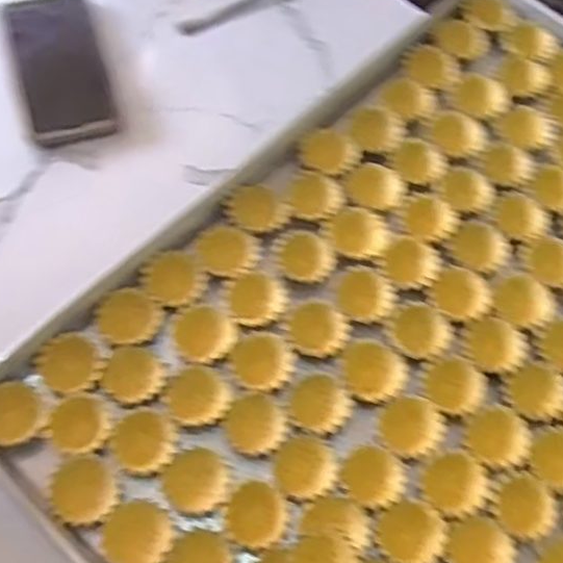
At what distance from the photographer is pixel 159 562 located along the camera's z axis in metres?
0.440

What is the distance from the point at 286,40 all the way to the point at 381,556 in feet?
1.481

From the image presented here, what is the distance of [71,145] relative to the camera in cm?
60.8

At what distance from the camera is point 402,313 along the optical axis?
1.738 feet

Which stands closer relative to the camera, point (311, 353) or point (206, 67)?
point (311, 353)

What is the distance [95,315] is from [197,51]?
27.1cm

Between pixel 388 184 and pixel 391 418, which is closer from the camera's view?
pixel 391 418

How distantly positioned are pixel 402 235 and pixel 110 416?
253 millimetres

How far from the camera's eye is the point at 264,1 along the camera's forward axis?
2.288 ft

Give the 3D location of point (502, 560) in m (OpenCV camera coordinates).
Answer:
(0.140, 0.176, 0.443)

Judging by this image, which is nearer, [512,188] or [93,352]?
[93,352]

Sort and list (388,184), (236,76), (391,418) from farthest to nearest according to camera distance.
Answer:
1. (236,76)
2. (388,184)
3. (391,418)

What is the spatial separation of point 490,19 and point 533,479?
41.2 centimetres

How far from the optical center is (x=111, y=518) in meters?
0.452

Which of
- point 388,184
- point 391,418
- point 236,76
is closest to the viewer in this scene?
point 391,418

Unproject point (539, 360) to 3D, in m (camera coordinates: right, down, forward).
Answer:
(0.184, 0.057, 0.513)

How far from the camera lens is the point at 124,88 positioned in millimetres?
631

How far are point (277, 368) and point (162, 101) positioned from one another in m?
0.263

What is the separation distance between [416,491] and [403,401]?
0.208 feet

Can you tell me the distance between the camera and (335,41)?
0.675m

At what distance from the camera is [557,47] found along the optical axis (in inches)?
26.01

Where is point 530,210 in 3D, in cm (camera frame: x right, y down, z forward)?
(19.5, -5.4, 57.7)

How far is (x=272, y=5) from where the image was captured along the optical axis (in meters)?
0.694
